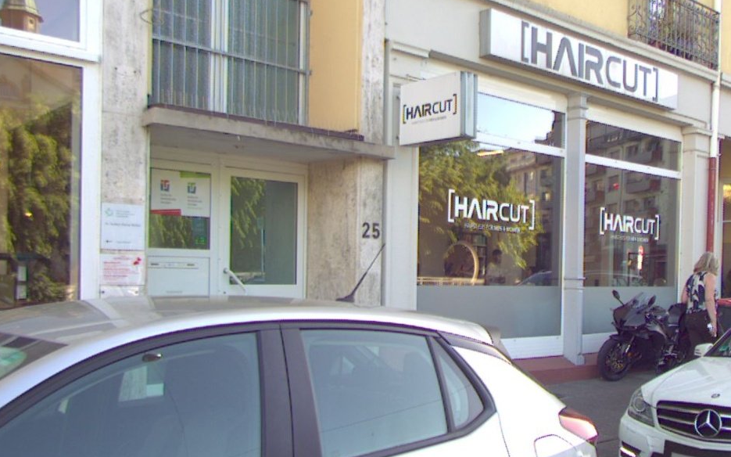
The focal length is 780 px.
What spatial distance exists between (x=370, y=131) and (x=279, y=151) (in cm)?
93

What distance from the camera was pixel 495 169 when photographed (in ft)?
52.8

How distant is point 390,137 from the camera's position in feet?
26.5

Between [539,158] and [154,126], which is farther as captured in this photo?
[539,158]

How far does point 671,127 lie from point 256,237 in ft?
21.8

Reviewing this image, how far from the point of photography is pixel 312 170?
8.39m

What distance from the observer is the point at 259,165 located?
805 centimetres

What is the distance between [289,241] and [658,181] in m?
6.41

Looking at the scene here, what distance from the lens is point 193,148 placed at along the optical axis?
762 centimetres

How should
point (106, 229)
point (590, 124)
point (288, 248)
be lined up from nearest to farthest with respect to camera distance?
point (106, 229) < point (288, 248) < point (590, 124)

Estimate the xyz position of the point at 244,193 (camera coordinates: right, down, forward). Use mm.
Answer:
(-1482, -403, 9628)

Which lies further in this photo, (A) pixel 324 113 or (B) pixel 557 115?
(B) pixel 557 115

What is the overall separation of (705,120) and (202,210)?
824 centimetres

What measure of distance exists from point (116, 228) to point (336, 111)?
8.90ft

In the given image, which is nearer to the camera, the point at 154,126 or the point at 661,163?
the point at 154,126

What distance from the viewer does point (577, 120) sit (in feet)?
33.0

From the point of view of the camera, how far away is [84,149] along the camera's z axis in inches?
243

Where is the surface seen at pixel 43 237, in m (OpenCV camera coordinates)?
(-3.04, 0.09, 7.49)

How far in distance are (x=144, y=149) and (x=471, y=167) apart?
9823 millimetres

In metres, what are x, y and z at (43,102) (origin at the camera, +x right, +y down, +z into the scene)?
(-3.08, -1.15, 7.66)

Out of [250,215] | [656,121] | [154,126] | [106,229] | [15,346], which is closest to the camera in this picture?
[15,346]

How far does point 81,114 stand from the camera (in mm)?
6135

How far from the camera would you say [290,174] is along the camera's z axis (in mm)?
8294
